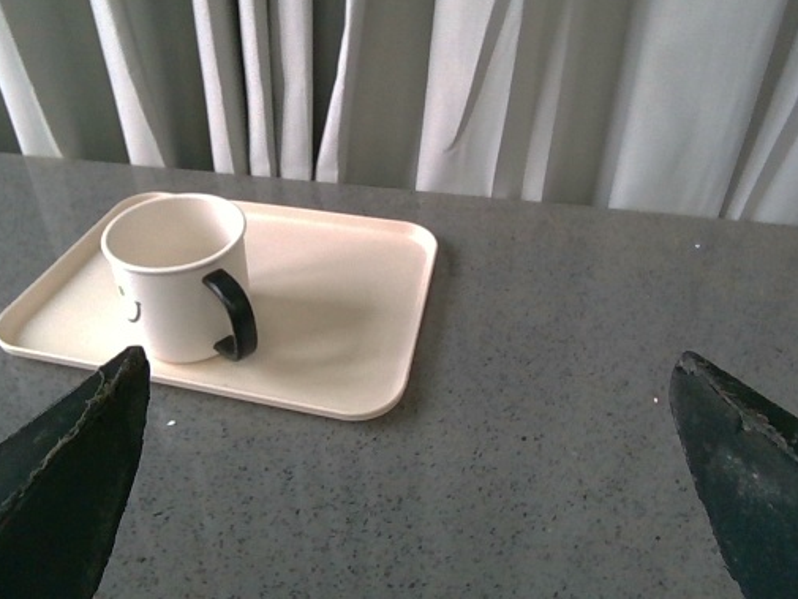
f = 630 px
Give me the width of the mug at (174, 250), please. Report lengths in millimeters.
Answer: 82 millimeters
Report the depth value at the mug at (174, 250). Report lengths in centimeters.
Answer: 45.4 centimeters
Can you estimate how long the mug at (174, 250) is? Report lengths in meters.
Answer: 0.119 meters
